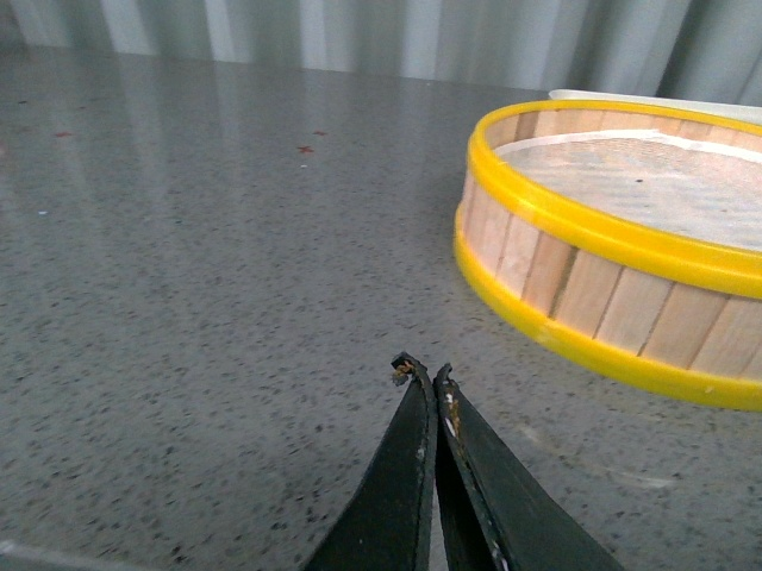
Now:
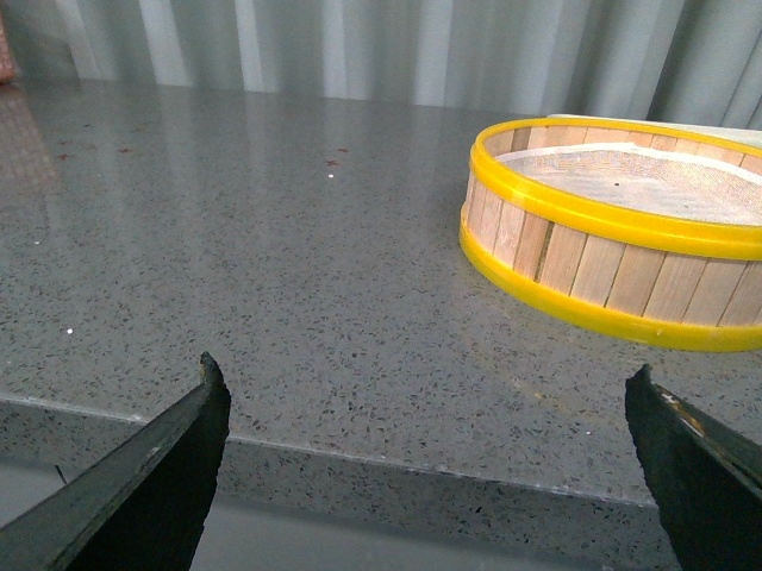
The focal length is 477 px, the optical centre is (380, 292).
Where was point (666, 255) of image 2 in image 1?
[728, 298]
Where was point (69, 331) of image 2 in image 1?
out of view
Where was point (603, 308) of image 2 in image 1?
[637, 357]
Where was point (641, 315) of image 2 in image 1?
[686, 368]
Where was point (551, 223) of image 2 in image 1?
[575, 248]
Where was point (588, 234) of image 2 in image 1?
[624, 267]
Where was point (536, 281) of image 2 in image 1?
[551, 317]
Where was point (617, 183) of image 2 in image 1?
[639, 180]
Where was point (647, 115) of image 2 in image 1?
[659, 88]
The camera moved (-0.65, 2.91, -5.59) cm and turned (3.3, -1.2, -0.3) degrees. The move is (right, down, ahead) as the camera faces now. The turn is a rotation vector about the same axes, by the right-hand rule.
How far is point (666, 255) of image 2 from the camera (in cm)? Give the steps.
Same point in image 1: (728, 298)
Lens distortion: small
Without the rotation = (728, 298) rotated by (-3.3, 1.2, 0.3) degrees = (744, 328)
Shift in x = 744 - 666 = 78 px
Pixels from centre = 744 - 380 = 364 px
Depth = (focal length * move right - pixels from centre * move ahead) / shift = (477 * (-0.65) - 364 * (-5.59)) / 78 = (-310.05 - (-2034.76)) / 78 = 1724.71 / 78 = 22.1 cm
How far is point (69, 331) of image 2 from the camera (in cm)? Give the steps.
Same point in image 1: out of view, so can't triangulate
Depth by eye ≈ 22.8 cm
